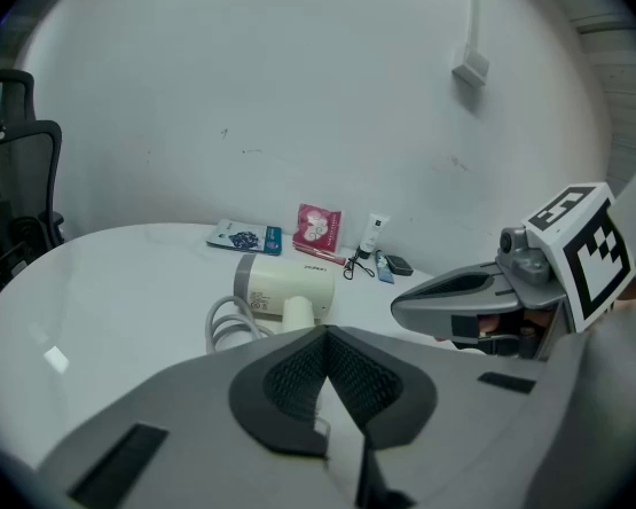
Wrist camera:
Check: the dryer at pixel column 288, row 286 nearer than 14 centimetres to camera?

no

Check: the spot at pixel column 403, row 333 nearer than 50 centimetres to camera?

yes

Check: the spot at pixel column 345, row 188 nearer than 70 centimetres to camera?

yes

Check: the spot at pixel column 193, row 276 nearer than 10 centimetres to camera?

no

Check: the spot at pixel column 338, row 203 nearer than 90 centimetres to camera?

yes

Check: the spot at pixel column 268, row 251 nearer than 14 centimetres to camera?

no

